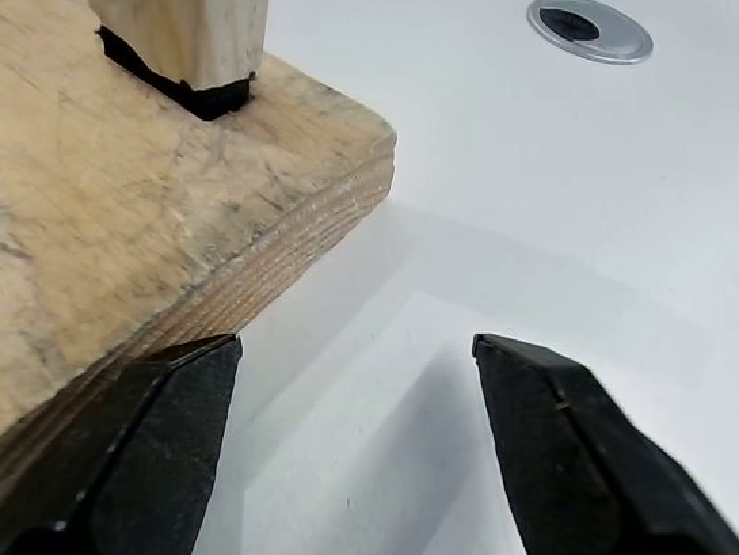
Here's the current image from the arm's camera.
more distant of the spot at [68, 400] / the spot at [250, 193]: the spot at [250, 193]
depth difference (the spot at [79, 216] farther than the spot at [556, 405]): 0.9 inches
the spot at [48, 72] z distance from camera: 4.5 inches
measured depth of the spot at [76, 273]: 3.1 inches
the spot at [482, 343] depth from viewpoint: 3.8 inches
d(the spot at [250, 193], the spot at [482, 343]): 2.6 inches
